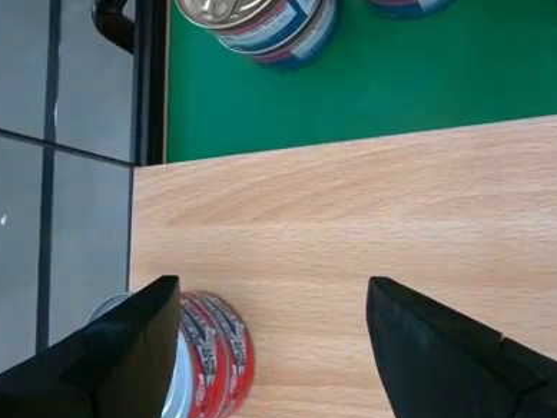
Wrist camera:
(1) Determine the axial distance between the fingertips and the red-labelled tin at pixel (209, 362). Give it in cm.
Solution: 10.0 cm
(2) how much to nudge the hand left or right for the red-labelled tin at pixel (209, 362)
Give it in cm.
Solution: 2.3 cm left
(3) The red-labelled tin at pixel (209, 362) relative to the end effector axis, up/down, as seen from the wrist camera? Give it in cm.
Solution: 9.5 cm down
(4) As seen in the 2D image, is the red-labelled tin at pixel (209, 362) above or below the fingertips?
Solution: below
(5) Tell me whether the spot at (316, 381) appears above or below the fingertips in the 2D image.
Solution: below
